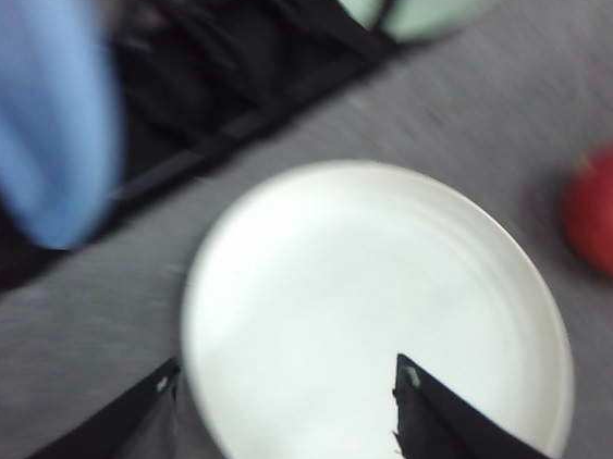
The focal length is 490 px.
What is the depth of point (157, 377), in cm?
11.2
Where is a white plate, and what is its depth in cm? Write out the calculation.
Location: (345, 264)
Edges: (197, 403), (536, 270)
Size in the image = √((536 − 197)² + (403 − 270)²) = 364 px
True size ≈ 20.8 cm
Depth = focal length × true size ÷ size in the image = 490 × 20.8 ÷ 364 = 28.0 cm
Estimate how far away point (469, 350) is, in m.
0.290
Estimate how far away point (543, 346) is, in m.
0.288
